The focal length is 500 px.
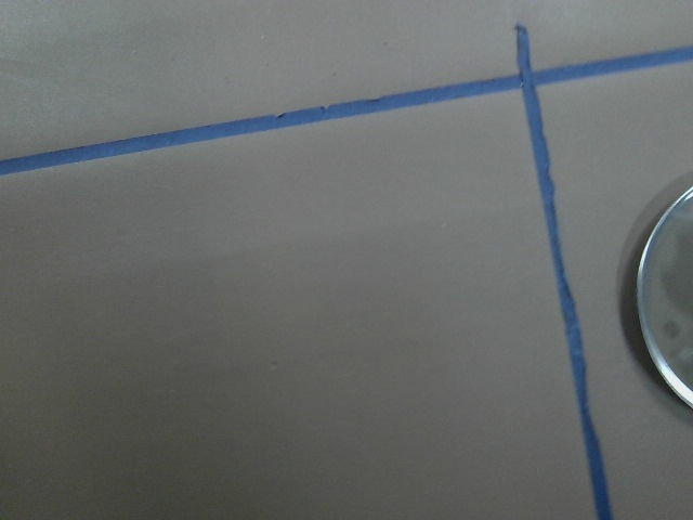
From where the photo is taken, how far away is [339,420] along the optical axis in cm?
32.9

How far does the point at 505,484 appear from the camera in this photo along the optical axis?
0.325 metres

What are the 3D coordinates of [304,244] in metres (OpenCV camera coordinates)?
(-0.028, -0.012, 0.333)

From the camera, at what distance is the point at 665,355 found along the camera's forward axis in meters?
0.323

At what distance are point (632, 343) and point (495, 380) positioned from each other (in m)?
0.092

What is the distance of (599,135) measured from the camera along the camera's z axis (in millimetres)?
329

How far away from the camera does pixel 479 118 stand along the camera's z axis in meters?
0.332

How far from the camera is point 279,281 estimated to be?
1.092 ft

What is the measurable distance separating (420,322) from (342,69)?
17.5 cm

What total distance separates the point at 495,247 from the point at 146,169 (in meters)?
0.237

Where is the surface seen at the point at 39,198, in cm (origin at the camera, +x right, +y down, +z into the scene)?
(-20.7, -4.3, 33.9)

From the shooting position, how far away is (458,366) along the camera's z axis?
12.92 inches

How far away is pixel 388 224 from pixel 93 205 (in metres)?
0.197

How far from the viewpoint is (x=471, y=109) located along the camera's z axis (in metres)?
0.332

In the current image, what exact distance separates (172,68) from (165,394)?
0.715 ft

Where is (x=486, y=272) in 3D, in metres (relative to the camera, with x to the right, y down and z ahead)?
(0.091, 0.006, 0.329)

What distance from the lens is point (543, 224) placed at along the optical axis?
329 mm

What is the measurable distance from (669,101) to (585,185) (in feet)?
0.259
